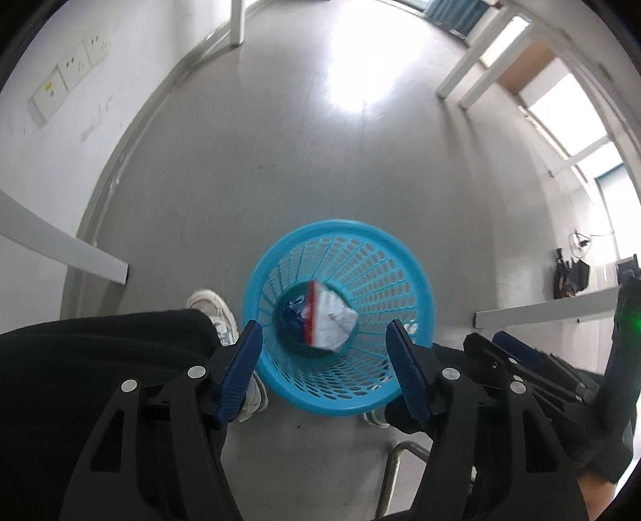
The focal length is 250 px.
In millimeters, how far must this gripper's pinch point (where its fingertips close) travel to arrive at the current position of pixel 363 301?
393

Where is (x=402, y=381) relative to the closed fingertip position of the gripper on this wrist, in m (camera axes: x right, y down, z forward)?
(0.035, 0.018, -0.032)

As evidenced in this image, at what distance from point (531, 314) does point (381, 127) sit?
0.748 metres

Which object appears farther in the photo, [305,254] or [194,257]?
[194,257]

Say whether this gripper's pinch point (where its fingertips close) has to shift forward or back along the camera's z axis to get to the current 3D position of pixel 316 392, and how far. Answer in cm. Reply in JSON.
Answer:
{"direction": "forward", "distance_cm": 18.6}

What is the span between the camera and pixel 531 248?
2.708 feet

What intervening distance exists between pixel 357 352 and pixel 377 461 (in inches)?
13.56

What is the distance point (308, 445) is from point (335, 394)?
28.5 cm

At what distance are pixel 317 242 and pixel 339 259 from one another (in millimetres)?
92

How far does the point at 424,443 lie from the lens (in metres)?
0.525

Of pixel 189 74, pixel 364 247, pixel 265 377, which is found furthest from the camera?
pixel 189 74

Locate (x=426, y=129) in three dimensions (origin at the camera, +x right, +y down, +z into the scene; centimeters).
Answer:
(40.3, -53.7, 80.8)

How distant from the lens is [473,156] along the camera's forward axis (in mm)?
849

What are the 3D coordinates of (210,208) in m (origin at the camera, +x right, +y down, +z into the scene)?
(-0.282, -0.140, 0.551)

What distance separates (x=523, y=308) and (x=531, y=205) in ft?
2.731

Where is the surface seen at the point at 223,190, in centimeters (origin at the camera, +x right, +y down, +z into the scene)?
(-25.7, -19.1, 57.0)

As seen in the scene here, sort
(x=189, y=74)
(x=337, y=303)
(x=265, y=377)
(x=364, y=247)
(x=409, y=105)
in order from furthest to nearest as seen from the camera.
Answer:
(x=409, y=105) > (x=189, y=74) > (x=337, y=303) > (x=364, y=247) > (x=265, y=377)

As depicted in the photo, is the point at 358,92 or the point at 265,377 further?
the point at 358,92

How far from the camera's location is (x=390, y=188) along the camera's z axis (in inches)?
27.01

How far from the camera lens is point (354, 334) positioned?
0.529m

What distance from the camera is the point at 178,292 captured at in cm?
49.0

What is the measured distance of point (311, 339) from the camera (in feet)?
1.467

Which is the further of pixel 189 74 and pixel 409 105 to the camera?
pixel 409 105

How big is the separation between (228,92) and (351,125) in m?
0.447

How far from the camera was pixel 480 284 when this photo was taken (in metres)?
0.692

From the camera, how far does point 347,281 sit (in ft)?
1.695

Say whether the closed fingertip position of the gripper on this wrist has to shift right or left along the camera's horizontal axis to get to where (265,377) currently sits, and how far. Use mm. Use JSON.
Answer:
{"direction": "left", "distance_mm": 72}
